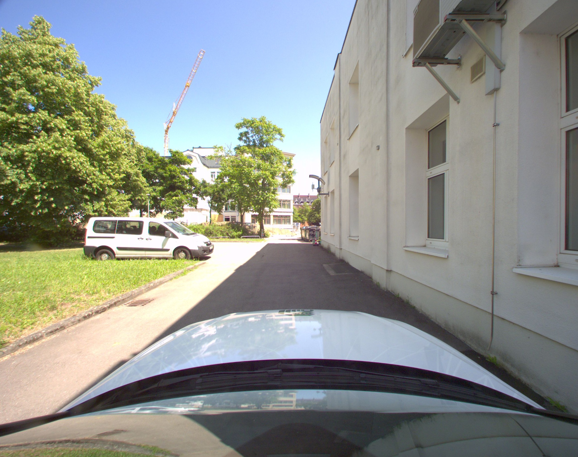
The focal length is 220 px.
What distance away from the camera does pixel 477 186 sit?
2544 millimetres

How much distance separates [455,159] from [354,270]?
463 cm

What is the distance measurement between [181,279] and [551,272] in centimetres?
709

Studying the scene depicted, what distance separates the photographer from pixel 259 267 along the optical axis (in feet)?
25.6

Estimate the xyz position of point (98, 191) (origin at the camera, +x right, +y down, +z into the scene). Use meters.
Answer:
(-12.79, -2.33, 14.20)

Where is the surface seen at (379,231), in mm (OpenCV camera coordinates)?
(2040, 95, 5120)

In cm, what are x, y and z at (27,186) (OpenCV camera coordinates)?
(-1390, -210, 1132)

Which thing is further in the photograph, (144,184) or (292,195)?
(292,195)

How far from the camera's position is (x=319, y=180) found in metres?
12.0

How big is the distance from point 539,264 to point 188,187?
89.7ft

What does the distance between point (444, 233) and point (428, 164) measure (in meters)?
1.74

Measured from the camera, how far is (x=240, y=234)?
83.4 ft

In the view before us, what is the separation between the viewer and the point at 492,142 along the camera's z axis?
2.35 meters

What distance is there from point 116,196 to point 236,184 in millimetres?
11022

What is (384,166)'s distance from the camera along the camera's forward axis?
4807 mm

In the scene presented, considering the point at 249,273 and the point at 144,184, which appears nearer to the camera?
the point at 249,273

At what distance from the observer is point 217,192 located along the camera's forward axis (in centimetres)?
2567

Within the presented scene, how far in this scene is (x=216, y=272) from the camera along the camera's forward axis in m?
7.16

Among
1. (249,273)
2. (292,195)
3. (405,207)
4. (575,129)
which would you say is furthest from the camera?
(292,195)

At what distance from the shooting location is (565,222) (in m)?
2.27

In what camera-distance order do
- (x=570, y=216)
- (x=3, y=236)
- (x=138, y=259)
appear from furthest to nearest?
(x=3, y=236), (x=138, y=259), (x=570, y=216)

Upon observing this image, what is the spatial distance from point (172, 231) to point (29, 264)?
404 cm

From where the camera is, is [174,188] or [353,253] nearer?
[353,253]
